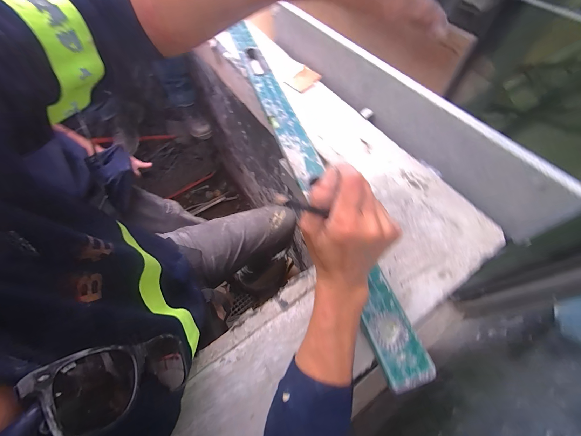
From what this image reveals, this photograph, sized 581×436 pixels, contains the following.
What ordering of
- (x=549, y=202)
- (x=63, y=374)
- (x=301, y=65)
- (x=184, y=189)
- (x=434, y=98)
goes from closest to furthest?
(x=63, y=374) → (x=549, y=202) → (x=434, y=98) → (x=301, y=65) → (x=184, y=189)

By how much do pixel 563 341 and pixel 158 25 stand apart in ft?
2.862

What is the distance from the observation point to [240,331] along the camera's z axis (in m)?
0.357

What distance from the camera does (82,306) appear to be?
189 millimetres

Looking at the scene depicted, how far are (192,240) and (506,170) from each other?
621 millimetres

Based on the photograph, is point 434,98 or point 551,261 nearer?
point 434,98

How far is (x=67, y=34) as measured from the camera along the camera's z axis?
8.41 inches

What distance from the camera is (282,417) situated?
0.864ft

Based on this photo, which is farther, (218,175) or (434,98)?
(218,175)

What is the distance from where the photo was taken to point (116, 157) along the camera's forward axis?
0.731 metres

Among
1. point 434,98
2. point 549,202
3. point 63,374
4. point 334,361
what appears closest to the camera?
point 63,374

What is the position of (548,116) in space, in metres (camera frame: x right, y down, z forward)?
(1.089, -0.427, 1.053)

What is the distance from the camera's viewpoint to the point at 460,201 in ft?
1.512

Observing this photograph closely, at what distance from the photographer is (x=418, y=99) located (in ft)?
1.493

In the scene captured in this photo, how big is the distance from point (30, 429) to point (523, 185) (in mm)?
581

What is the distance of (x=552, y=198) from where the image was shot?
36.5cm

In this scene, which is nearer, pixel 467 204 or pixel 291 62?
pixel 467 204

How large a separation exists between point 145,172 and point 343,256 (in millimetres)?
1713

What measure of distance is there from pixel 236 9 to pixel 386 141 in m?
0.395

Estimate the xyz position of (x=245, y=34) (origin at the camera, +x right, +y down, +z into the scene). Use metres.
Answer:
(-0.130, -0.527, 0.715)

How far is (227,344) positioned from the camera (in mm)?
349

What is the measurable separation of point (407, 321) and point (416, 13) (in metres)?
0.345

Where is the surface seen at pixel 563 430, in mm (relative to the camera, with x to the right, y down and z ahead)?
(386, 301, 353)
